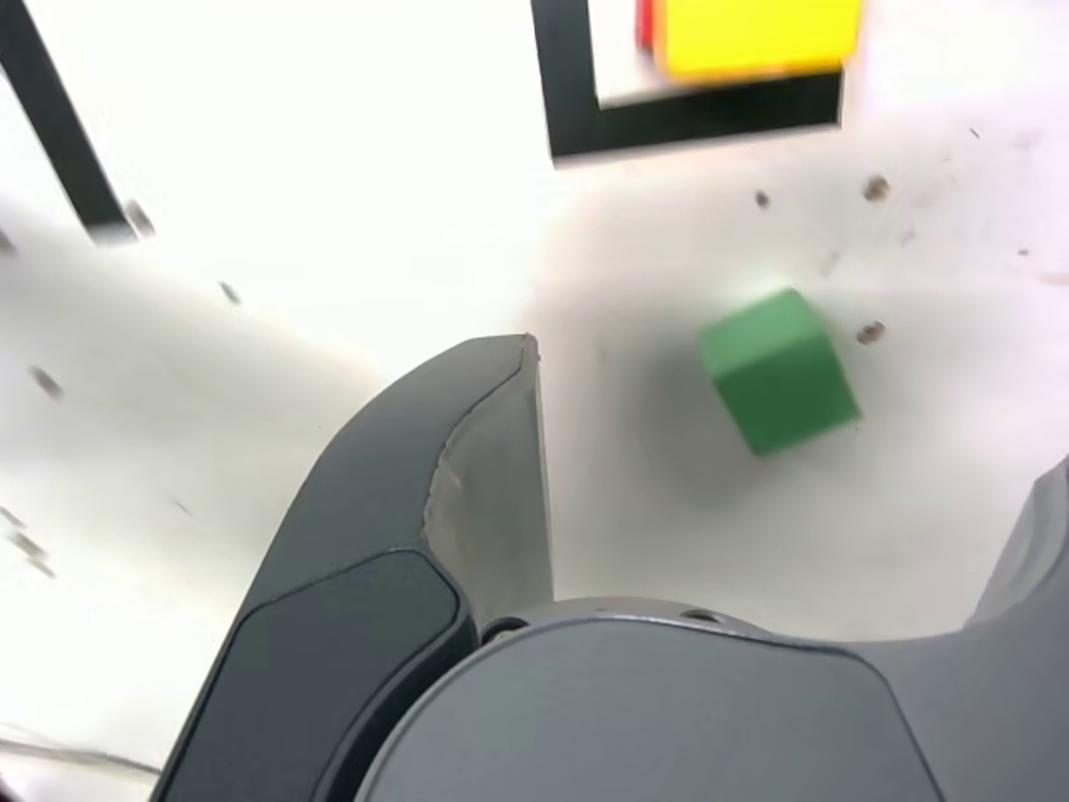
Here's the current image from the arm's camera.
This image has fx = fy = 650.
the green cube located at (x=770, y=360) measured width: 3.9 centimeters
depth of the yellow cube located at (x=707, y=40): 13.8 centimeters
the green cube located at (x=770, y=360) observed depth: 22.0 centimeters
